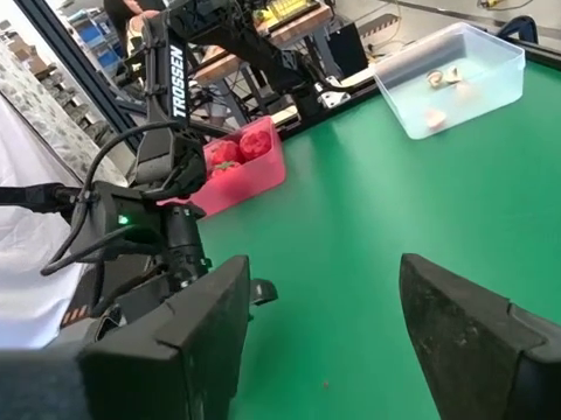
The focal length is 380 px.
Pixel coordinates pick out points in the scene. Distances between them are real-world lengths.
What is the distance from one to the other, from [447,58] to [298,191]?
43.0cm

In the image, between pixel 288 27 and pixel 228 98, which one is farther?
pixel 228 98

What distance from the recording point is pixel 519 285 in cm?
34.4

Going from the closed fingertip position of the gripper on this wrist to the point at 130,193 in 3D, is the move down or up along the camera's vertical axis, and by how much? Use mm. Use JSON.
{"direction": "up", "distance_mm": 35}

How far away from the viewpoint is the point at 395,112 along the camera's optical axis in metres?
0.634

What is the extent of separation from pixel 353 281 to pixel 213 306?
38.3cm

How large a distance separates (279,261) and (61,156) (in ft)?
10.847

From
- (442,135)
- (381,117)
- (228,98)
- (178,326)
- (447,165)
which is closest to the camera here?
(178,326)

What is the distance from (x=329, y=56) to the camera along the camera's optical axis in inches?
95.89

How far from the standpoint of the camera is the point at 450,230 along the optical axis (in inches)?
17.00

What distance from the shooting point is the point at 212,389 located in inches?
2.89

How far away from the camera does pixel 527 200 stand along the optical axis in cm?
41.3

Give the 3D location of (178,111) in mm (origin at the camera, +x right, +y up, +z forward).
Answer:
(-121, 117, 455)

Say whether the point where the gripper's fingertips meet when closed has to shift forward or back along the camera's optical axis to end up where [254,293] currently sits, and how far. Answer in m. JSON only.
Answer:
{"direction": "forward", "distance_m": 0.260}

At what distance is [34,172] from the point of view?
2.895m

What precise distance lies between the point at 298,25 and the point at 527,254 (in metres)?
2.051

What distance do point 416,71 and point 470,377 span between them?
2.682 feet

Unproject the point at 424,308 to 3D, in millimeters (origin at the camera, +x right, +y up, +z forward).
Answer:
(34, -23, 89)

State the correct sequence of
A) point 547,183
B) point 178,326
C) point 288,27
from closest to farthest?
point 178,326, point 547,183, point 288,27

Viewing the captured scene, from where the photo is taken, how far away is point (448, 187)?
489 millimetres

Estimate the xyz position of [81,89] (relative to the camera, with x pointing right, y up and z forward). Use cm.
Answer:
(-40.9, 24.9, 79.1)

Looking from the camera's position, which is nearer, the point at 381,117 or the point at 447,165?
the point at 447,165

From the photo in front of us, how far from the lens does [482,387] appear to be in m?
0.068

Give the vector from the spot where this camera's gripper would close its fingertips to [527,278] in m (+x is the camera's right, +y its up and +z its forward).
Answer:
(0.215, -0.045, 0.237)

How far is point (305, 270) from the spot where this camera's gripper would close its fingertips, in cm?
38.8

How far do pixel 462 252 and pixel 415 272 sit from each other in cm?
34.7
